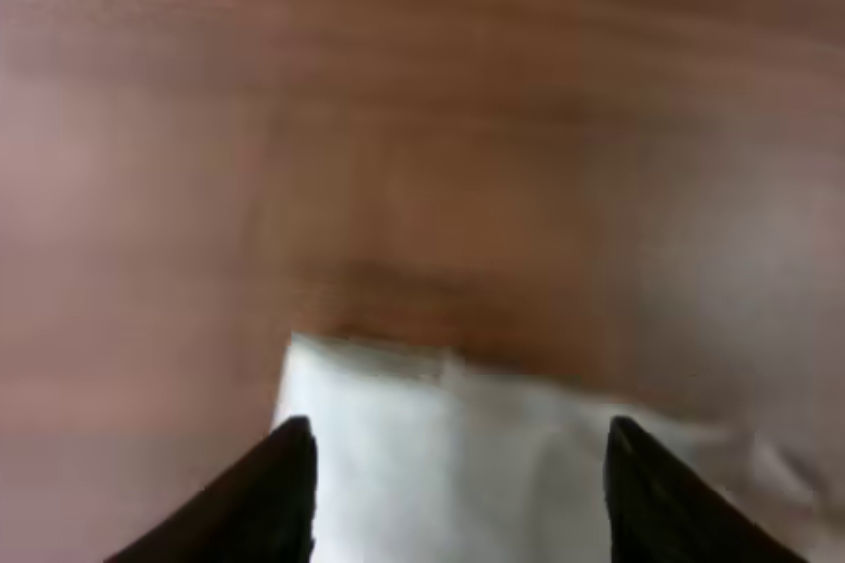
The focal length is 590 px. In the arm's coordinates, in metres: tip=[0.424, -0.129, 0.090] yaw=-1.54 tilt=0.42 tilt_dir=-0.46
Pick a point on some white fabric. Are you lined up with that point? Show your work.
White fabric: pixel (462, 448)
Where the gripper would land: (401, 316)
Gap right in the image ≈ 0.022 m
Gap up in the image ≈ -0.048 m
Image right, in the arm's axes = (cos(yaw), sin(yaw)) = (cos(-1.54), sin(-1.54)) = (0.031, -1.000)
Image up, in the arm's axes = (-sin(yaw), cos(yaw)) = (1.000, 0.031)
Move = gap right · image right + gap up · image up = 0.022 · (0.031, -1.000) + (-0.048) · (1.000, 0.031) = (-0.047, -0.023) m
Target = tip + move = (0.424, -0.129) + (-0.047, -0.023) = (0.377, -0.152) m
Distance to move = √((-0.047)² + (-0.023)²) = 0.052 m
Lined up (within 0.02 m)? 0.052 ≥ 0.02, so no
